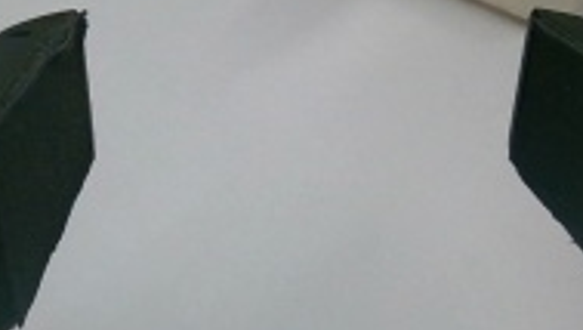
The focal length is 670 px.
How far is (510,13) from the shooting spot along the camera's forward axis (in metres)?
0.419

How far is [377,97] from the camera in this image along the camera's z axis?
0.353m

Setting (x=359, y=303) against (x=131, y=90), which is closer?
(x=359, y=303)

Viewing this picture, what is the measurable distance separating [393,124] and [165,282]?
0.465 feet

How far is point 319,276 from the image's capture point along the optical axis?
269 mm

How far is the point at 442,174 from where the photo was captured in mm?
316

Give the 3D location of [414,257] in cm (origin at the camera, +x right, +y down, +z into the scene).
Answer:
(5.0, 3.7, 28.0)

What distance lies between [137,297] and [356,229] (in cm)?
9.4

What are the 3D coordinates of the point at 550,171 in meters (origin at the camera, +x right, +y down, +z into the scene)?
(0.039, 0.001, 0.102)

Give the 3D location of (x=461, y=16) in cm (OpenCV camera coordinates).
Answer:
(10.7, -9.4, 41.8)

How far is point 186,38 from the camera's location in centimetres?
37.8

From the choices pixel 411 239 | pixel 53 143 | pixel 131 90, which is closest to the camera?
pixel 53 143

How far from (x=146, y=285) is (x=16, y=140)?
0.186 metres

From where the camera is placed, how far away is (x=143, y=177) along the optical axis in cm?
29.8

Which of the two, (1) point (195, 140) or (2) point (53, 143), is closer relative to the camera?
(2) point (53, 143)

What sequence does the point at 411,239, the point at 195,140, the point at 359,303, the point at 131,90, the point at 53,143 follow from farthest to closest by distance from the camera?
the point at 131,90
the point at 195,140
the point at 411,239
the point at 359,303
the point at 53,143

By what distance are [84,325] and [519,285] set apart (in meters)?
0.167

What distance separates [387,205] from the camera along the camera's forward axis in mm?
299

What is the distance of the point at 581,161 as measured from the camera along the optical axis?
0.311ft

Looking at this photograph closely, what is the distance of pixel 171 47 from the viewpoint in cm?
37.0

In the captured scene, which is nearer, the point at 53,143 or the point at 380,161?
the point at 53,143

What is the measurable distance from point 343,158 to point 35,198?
0.239 meters

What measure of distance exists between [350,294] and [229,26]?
0.627ft
